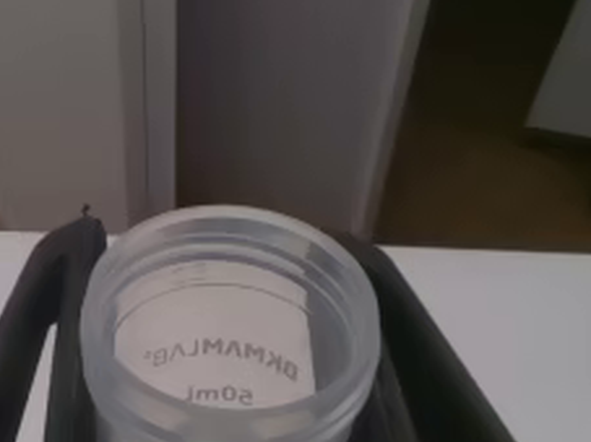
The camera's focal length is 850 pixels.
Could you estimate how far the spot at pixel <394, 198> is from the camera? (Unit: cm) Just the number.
140.6
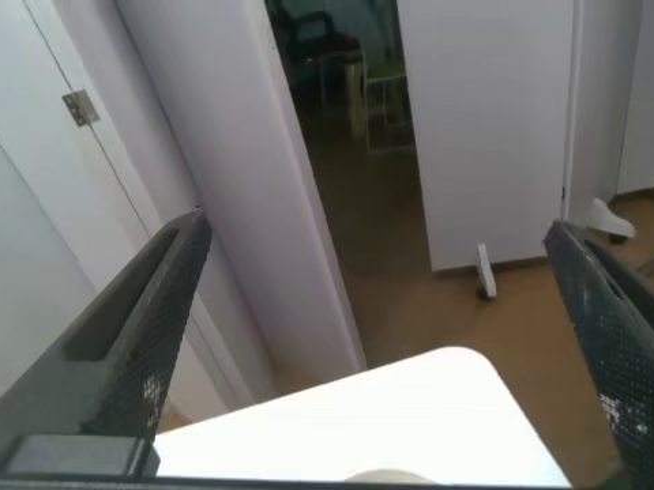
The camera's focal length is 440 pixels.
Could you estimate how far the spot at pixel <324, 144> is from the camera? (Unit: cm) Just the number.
260.9
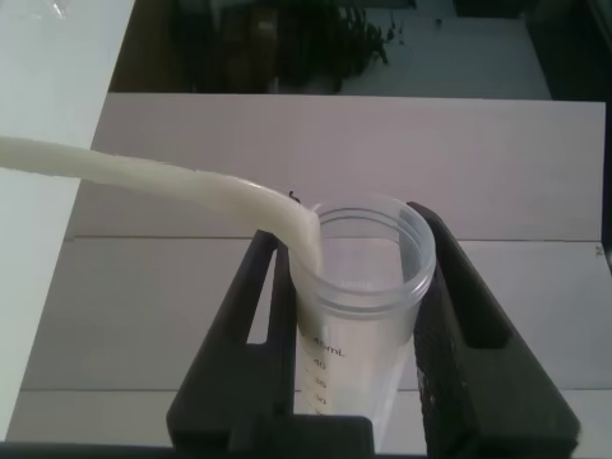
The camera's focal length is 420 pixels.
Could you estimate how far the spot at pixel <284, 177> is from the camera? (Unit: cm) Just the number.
113.5
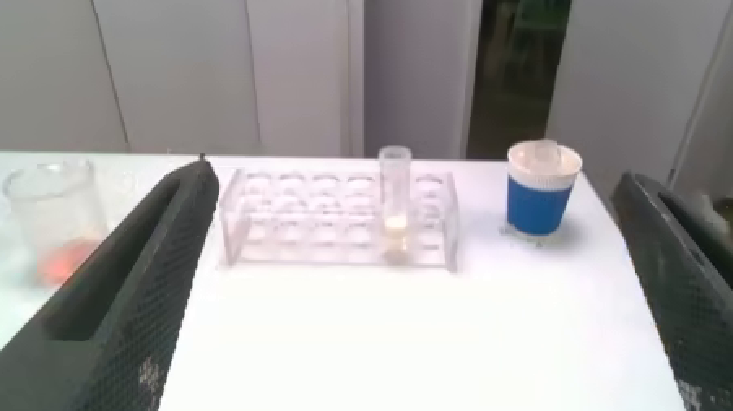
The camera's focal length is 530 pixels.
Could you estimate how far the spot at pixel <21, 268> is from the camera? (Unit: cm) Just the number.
54.3
